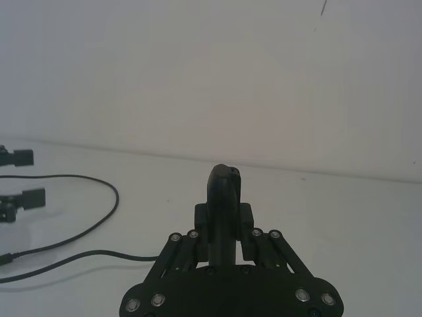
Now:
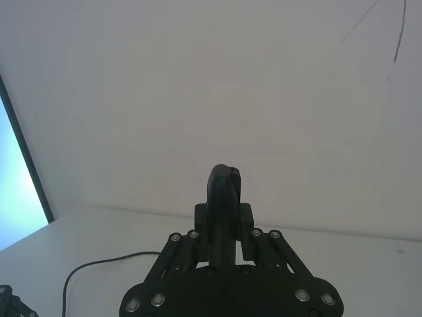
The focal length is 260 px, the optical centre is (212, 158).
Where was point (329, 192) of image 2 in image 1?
[257, 129]
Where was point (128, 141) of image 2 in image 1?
[58, 59]
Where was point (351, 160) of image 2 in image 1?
[278, 101]
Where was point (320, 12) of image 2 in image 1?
out of view
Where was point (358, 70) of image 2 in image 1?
[295, 15]
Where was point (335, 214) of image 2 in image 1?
[260, 150]
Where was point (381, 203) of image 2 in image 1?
[297, 141]
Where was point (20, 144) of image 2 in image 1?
out of view
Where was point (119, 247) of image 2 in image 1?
[45, 169]
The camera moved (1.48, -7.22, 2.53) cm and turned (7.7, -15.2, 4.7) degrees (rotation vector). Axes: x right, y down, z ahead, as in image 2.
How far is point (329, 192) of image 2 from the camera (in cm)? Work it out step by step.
Same point in image 1: (257, 129)
Lens distortion: small
Corrected for the turn = (257, 129) rotated by (-7.7, 15.2, -4.7) degrees = (331, 156)
Disparity in y = 156 - 192 = -36 px
Pixels from centre = 156 - 158 = -2 px
Depth = (focal length × move down - pixels from centre × move ahead) / disparity = (260 × (-7.22) - (-2) × 2.53) / (-36) = (-1877.2 - (-5.06)) / (-36) = -1872.14 / (-36) = 52.0 cm
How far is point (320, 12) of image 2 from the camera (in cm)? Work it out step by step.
Same point in image 1: out of view, so can't triangulate
Depth by eye ≈ 41.6 cm
